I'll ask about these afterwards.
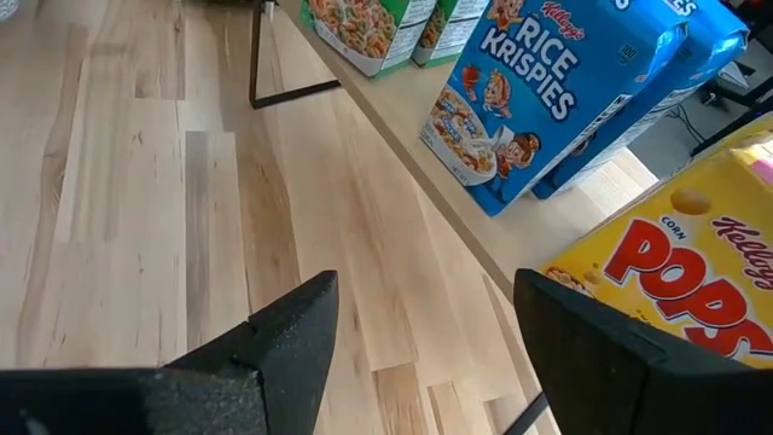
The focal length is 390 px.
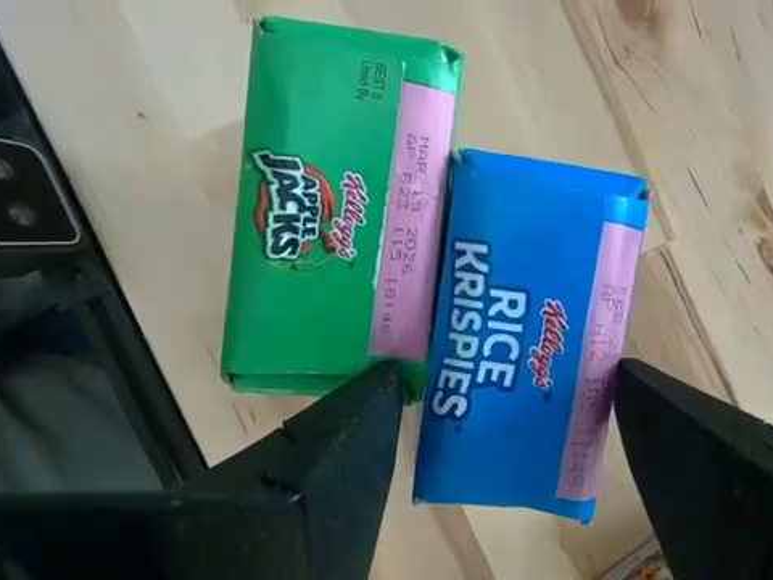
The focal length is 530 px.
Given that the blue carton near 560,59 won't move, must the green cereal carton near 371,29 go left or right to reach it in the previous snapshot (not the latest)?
right

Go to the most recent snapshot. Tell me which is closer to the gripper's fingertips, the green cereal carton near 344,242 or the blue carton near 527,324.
the blue carton

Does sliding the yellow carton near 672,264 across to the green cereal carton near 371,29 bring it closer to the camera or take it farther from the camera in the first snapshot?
farther

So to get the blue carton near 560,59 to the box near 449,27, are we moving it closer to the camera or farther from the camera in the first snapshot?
farther

